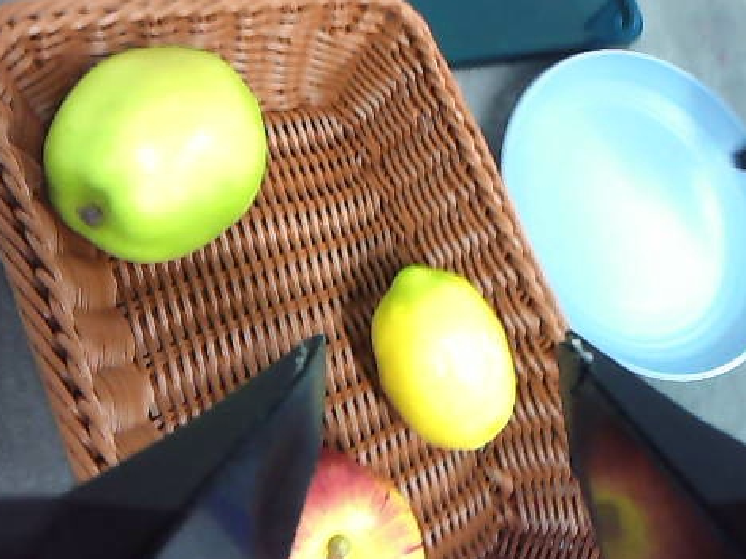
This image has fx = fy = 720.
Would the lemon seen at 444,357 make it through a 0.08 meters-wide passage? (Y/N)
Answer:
Y
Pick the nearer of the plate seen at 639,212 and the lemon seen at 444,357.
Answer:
Looks like the lemon.
